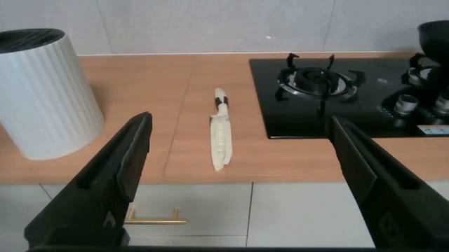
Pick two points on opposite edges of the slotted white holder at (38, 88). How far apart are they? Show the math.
Physical span ≈ 23.7 cm
Endpoints: (13, 30), (67, 154)
Apparent span = √((67 − 13)² + (154 − 30)²) = 135 px
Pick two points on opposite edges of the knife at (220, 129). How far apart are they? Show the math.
Physical span ≈ 4.5 cm
Endpoints: (210, 130), (231, 129)
Apparent span = √((231 − 210)² + (130 − 129)²) = 21 px
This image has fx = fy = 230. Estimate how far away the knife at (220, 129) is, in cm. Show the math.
Depth = focal length × physical span ÷ apparent span = 230 × 4.5 ÷ 21 = 49.3 cm
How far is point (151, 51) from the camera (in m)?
0.873
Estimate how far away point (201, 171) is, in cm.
41.7
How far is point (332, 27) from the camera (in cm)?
84.0
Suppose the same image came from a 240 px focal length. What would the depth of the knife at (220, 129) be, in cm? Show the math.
Depth = focal length × physical span ÷ apparent span = 240 × 4.5 ÷ 21 = 51.4 cm
